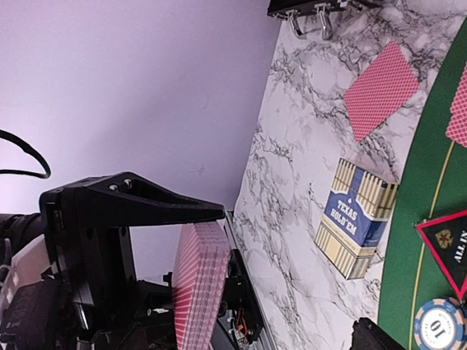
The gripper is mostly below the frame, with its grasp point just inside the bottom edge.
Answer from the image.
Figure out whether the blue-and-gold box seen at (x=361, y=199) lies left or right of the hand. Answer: Right
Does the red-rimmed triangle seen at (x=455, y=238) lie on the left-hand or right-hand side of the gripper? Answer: Right
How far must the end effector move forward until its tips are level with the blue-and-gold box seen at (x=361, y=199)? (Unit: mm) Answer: About 134 mm
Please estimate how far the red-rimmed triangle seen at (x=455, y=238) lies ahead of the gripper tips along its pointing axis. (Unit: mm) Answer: About 52 mm
